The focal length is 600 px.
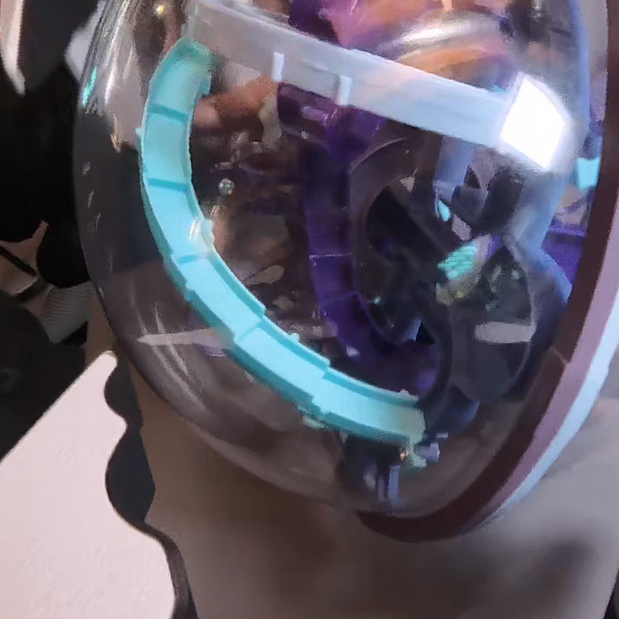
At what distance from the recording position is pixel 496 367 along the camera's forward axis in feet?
0.33

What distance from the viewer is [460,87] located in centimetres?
9.5

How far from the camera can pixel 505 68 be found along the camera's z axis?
0.324 ft

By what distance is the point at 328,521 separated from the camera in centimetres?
21.2

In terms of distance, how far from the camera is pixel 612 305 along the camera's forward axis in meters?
0.09

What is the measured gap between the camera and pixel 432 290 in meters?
0.10

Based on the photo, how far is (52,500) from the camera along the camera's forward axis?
0.09 metres

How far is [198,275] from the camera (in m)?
0.12

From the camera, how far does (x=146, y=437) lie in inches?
11.66

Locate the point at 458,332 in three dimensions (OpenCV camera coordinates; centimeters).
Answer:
(2.7, 0.4, 10.3)

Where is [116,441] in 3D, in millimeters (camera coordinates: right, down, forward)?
(-30, 22, 101)
